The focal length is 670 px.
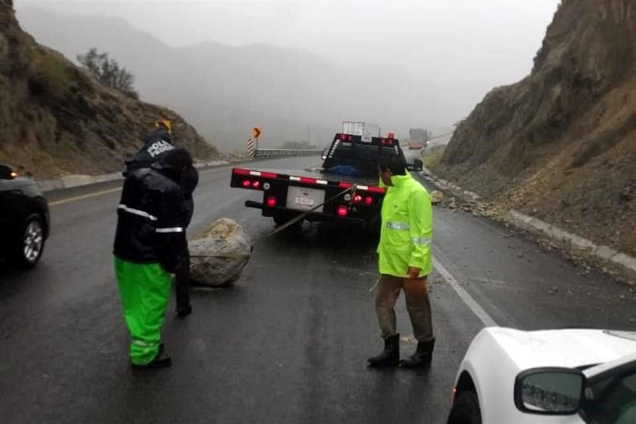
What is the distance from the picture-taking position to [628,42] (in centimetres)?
2105

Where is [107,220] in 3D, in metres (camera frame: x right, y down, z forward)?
(-3.81, 0.16, 12.20)

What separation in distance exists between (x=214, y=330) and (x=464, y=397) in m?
3.30

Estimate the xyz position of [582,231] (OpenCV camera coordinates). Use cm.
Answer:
(498, 37, 1270)

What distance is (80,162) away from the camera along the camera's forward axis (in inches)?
932

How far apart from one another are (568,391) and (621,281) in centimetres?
797

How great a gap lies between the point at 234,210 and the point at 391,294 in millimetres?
9384

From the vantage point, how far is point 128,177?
16.8 feet

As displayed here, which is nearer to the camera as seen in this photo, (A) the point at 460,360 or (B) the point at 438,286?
(A) the point at 460,360

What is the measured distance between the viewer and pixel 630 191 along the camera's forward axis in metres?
12.9

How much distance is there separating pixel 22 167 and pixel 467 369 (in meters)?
18.6

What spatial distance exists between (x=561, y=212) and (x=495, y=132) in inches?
676

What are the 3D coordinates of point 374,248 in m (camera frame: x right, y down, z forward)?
(0.94, 0.61, 11.13)

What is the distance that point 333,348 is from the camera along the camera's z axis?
5.77 m

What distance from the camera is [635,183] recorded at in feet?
43.2

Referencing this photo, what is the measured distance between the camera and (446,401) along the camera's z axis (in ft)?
15.4

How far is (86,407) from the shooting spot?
14.2ft

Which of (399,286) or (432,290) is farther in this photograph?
(432,290)

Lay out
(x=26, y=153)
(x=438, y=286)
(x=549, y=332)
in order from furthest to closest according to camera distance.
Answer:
(x=26, y=153) > (x=438, y=286) > (x=549, y=332)

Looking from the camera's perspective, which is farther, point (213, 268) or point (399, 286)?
point (213, 268)

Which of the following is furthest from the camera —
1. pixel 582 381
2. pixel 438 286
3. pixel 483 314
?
pixel 438 286

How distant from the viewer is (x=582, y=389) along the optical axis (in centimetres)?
226

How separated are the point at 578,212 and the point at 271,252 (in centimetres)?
708
